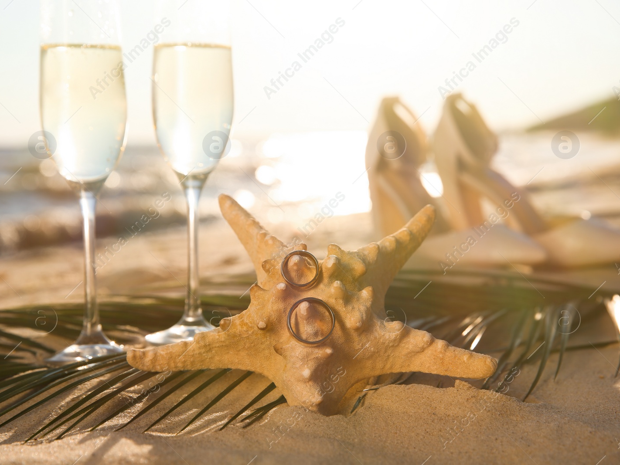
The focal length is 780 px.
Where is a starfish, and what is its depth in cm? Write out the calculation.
Position in the image: (311, 320)
Endpoints: (130, 351), (490, 356)
Apparent span = sqrt((490 - 130)**2 + (356 - 351)**2) = 360 px
True span ~ 17.2 cm
Depth = focal length * true span / apparent span = 780 * 17.2 / 360 = 37.3 cm
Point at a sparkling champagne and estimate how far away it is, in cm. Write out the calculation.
Position in the image: (83, 109)
Endpoints: (77, 46), (90, 180)
Apparent span = sqrt((90 - 77)**2 + (180 - 46)**2) = 135 px
True span ~ 7.7 cm
Depth = focal length * true span / apparent span = 780 * 7.7 / 135 = 44.5 cm
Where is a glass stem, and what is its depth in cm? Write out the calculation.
Position in the image: (89, 269)
Endpoints: (87, 190), (90, 338)
Apparent span = sqrt((90 - 87)**2 + (338 - 190)**2) = 148 px
True span ~ 8.7 cm
Depth = focal length * true span / apparent span = 780 * 8.7 / 148 = 45.9 cm
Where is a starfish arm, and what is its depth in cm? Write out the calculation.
Position in the image: (199, 353)
Endpoints: (127, 360), (257, 348)
Apparent span = sqrt((257 - 127)**2 + (360 - 348)**2) = 131 px
True span ~ 6.3 cm
Depth = focal length * true span / apparent span = 780 * 6.3 / 131 = 37.5 cm
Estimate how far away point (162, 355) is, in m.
0.373
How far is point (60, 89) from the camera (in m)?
0.443
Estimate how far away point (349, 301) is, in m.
0.372
